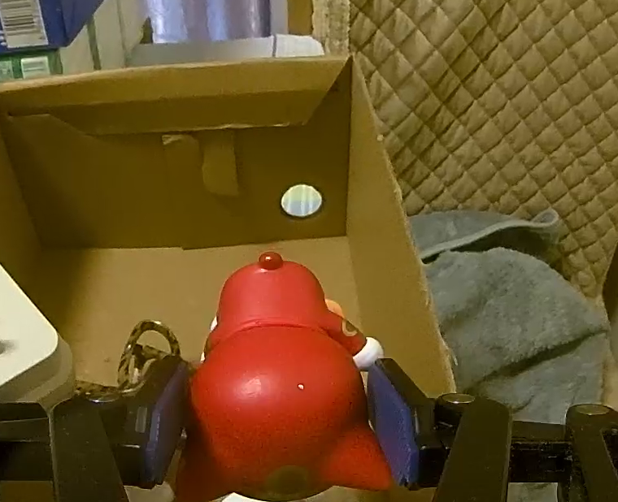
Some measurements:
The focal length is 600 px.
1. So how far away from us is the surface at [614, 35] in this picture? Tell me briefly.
57.1 centimeters, roughly.
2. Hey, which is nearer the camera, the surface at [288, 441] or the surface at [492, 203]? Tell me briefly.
That's the surface at [288, 441].
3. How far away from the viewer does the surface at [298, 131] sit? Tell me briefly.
Depth: 33.7 centimeters.
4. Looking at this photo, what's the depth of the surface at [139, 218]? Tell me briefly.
Depth: 37.2 centimeters.
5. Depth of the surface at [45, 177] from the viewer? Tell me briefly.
Maybe 34.7 centimeters.
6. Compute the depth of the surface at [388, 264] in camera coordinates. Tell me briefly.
Somewhere near 24.4 centimeters.
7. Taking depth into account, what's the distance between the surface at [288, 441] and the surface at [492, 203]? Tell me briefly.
I get 61.5 centimeters.
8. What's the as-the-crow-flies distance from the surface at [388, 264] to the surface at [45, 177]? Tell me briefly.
Just about 22.4 centimeters.
